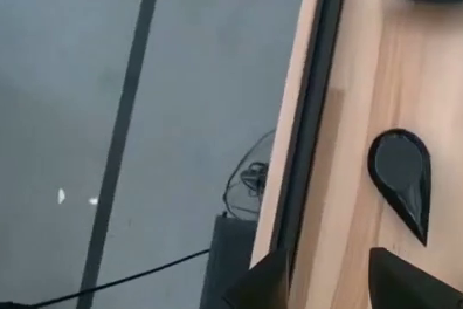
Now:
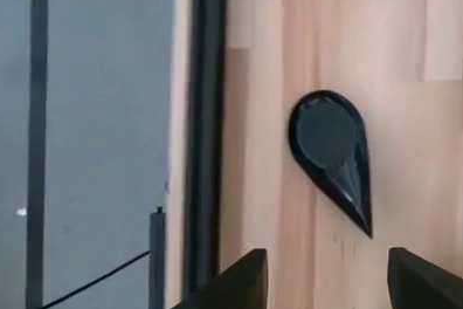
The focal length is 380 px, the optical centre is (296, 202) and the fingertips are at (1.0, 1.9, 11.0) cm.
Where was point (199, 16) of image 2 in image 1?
[312, 59]
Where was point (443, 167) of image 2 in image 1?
out of view
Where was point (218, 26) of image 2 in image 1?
[326, 70]
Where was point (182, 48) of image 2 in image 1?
[296, 84]
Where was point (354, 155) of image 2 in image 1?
[419, 182]
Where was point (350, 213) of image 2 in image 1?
[411, 227]
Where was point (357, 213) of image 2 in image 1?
[417, 227]
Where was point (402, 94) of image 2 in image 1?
out of view
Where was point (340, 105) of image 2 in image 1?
[413, 143]
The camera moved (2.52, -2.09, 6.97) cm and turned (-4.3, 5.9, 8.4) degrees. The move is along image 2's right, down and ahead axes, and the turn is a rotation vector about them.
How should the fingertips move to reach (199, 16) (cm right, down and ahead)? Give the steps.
Match in image 1: (312, 59)
Lens distortion: small
Corrected for the turn = (312, 59) rotated by (4.3, -5.9, -8.4) degrees = (249, 27)
Parallax in x = 249 - 199 = 50 px
Pixels from centre = 249 - 296 = -47 px
Depth = (focal length · move right - pixels from centre · move ahead) / parallax = (380 · 2.52 - (-47) · 6.97) / 50 = (957.6 - (-327.59)) / 50 = 1285.19 / 50 = 25.7 cm
Right of the camera = (x - centre x) · depth / focal length = (199 - 296) · 25.7 / 380 = -6.6 cm
Down from the camera = (y - centre y) · depth / focal length = (16 - 202) · 25.7 / 380 = -12.6 cm
From the fingertips = (right, down, depth) - fingertips = (-6.6, -12.6, 25.7) - (1.0, 1.9, 11.0) = (-7.6, -14.5, 14.7) cm
Is that point where the fingertips would close? no
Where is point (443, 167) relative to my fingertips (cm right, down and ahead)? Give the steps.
Match in image 1: out of view, so can't triangulate
Estimated depth ≈ 23.1 cm
Right of the camera = (x - centre x) · depth / focal length = (443 - 296) · 23.1 / 380 = 8.9 cm
Down from the camera = (y - centre y) · depth / focal length = (167 - 202) · 23.1 / 380 = -2.1 cm
From the fingertips = (right, down, depth) - fingertips = (8.9, -2.1, 23.1) - (1.0, 1.9, 11.0) = (7.9, -4.0, 12.1) cm
Is that point where the fingertips would close? no
